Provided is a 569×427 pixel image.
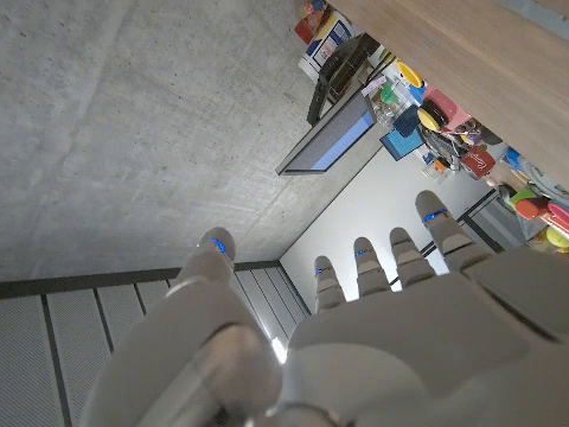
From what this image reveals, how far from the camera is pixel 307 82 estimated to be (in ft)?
4.27

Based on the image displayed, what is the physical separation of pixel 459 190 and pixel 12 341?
256.7 centimetres

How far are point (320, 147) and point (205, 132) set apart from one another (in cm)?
52.1

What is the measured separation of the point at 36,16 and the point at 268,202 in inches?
52.49

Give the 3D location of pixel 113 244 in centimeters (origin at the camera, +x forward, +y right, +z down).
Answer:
(136.8, -84.8, 14.8)

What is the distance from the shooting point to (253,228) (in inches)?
79.71

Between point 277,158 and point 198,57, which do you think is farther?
point 277,158

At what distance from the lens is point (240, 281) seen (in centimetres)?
219.2

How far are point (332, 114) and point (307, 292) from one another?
2.00 m

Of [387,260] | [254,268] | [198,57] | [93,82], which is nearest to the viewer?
[93,82]

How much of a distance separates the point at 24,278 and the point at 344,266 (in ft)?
6.68

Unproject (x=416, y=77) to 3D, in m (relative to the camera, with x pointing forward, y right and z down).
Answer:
(0.645, 0.329, -0.308)

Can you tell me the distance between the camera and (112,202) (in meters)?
1.18

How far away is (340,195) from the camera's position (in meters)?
2.45

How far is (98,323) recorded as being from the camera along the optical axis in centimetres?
133.8

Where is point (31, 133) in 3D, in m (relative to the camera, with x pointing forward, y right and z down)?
(0.846, -0.746, -0.215)

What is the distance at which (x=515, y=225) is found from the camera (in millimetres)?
1508

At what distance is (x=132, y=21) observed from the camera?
31.04 inches

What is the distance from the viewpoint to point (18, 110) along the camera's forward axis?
2.599 feet

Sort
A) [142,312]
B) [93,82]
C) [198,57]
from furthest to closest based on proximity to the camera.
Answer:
[142,312] → [198,57] → [93,82]

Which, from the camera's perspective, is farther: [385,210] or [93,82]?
[385,210]

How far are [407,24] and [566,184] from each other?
316 millimetres

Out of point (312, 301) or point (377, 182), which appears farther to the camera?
point (312, 301)
